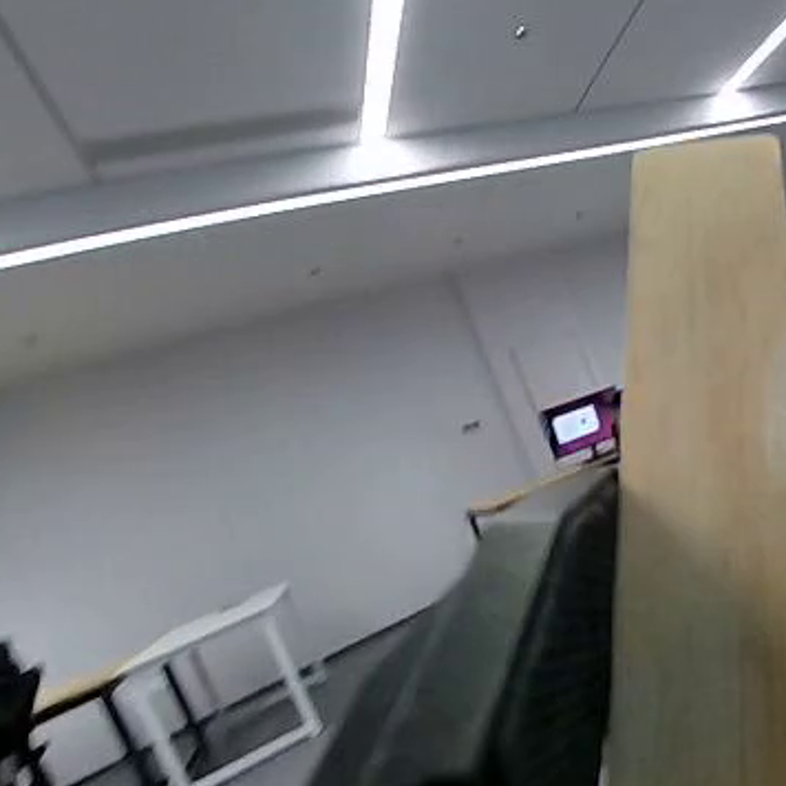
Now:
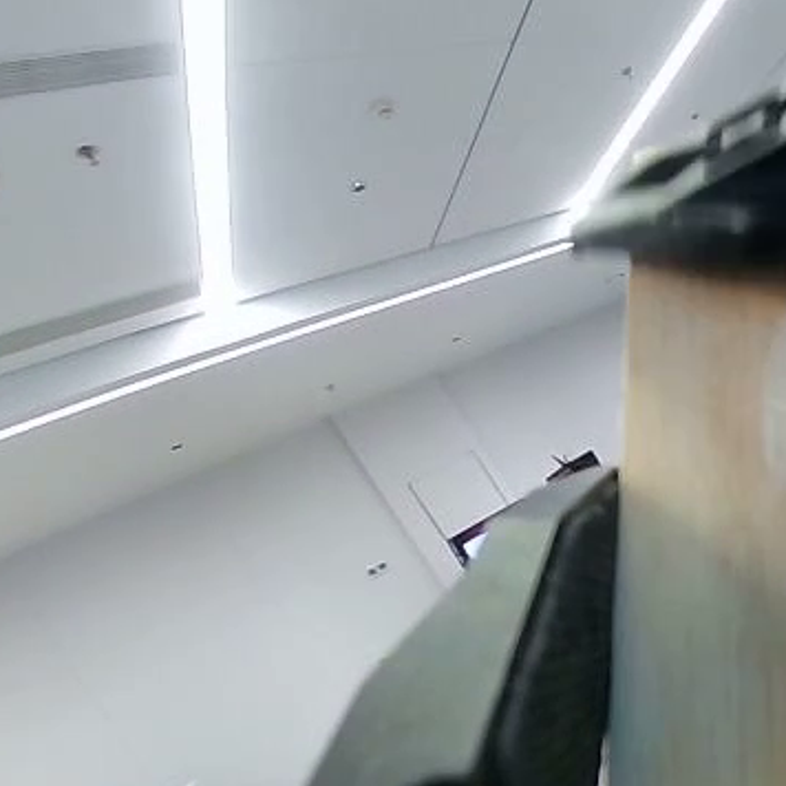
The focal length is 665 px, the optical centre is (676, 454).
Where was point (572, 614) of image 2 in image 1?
on the gripper
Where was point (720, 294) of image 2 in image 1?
moved
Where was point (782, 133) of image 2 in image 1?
moved
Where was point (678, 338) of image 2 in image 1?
moved
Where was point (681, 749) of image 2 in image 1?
moved
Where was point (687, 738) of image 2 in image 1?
moved
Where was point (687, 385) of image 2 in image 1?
moved
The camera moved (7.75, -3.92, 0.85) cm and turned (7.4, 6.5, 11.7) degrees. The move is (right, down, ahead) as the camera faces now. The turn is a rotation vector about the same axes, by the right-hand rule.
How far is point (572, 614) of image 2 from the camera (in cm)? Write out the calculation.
Same point in image 1: it moves with the camera, so can't triangulate
Estimated depth ≈ 7.0 cm
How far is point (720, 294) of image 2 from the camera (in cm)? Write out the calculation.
Same point in image 1: it moved, so can't triangulate
Estimated depth ≈ 10.5 cm
